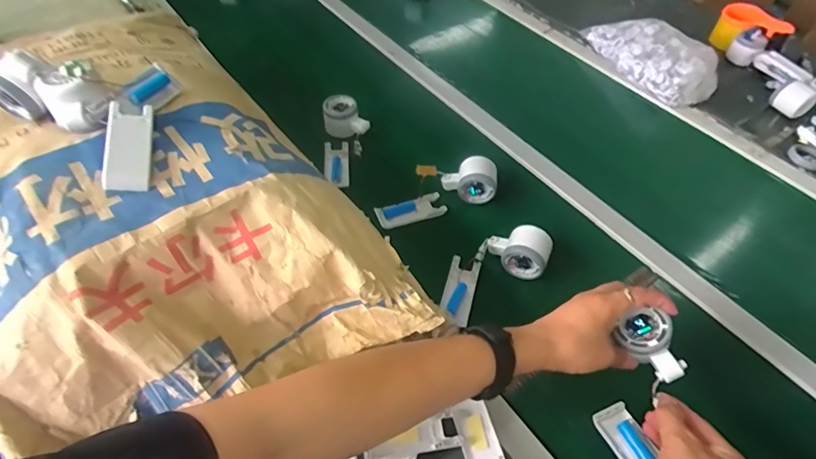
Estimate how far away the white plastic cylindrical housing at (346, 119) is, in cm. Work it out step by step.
Edge pixels: (324, 122), (370, 122)
Actual span ≈ 8.0 cm
Span in the image = 370 - 324 = 46 px
Focal length ≈ 480 px
Depth = focal length · actual span / span in the image = 480 · 8.0 / 46 = 83.5 cm
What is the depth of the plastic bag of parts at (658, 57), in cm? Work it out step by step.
Edge pixels: (584, 28), (709, 98)
Actual span ≈ 29.6 cm
Span in the image = √((709 - 584)² + (98 - 28)²) = 143 px
Depth = focal length · actual span / span in the image = 480 · 29.6 / 143 = 99.4 cm
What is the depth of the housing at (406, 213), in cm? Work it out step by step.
Edge pixels: (379, 222), (444, 205)
Actual span ≈ 10.3 cm
Span in the image = √((444 - 379)² + (222 - 205)²) = 67 px
Depth = focal length · actual span / span in the image = 480 · 10.3 / 67 = 73.8 cm
